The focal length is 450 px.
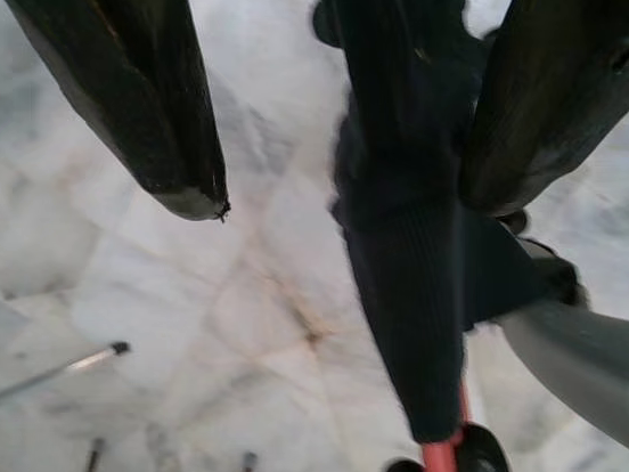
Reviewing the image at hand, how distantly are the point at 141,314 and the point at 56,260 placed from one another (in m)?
0.218

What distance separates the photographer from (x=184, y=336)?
0.982 metres

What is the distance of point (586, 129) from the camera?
6.9 centimetres

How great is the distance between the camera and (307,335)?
0.954m

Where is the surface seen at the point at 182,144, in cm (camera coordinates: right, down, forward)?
(-2.0, -1.4, 6.8)

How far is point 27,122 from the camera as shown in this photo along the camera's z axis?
2.973ft

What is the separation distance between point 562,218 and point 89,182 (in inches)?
35.59

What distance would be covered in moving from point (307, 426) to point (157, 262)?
0.494 metres

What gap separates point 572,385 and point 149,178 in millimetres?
337

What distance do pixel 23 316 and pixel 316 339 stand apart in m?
0.677

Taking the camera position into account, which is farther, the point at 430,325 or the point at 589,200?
the point at 589,200

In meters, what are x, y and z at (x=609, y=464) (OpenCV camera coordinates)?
(0.599, 0.465, 0.911)

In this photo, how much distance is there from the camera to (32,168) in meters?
0.928

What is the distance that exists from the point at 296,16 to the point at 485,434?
0.784 m

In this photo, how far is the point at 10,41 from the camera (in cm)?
87.6

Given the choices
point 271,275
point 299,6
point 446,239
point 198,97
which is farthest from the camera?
point 271,275

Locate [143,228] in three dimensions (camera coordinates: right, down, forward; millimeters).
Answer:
(-352, -15, 928)

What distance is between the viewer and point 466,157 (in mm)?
89

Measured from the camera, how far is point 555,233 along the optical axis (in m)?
0.818

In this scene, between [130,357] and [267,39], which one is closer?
[267,39]

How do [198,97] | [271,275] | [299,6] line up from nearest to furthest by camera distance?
[198,97], [299,6], [271,275]

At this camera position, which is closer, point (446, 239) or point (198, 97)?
point (198, 97)

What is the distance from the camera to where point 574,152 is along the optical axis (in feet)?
0.241
